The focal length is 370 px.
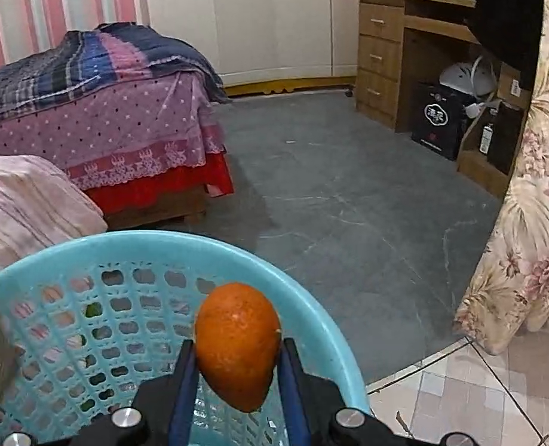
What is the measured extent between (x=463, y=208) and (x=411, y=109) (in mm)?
725

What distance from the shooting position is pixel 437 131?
1.561 metres

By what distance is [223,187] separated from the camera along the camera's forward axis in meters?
0.979

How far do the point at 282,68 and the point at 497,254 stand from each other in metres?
2.102

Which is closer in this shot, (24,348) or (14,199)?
(24,348)

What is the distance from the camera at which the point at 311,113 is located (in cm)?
201.4

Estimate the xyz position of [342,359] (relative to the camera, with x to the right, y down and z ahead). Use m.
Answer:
(0.030, 0.058, 0.148)

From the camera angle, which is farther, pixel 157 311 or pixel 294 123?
pixel 294 123

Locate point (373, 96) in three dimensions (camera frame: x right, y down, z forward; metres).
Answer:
(0.550, -0.693, 1.886)

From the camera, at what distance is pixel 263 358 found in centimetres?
10.7

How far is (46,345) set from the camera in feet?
0.721

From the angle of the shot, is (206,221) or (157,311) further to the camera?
(206,221)

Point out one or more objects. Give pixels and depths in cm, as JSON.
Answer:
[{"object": "orange peel", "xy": [238, 351], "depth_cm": 10.4}, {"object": "light blue plastic basket", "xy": [38, 273], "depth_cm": 20.8}]

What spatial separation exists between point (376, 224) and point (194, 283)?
0.958 metres

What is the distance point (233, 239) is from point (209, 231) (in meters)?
0.085

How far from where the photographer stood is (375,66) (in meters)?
1.788

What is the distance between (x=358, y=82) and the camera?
6.509 ft

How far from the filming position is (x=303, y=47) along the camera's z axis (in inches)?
90.55
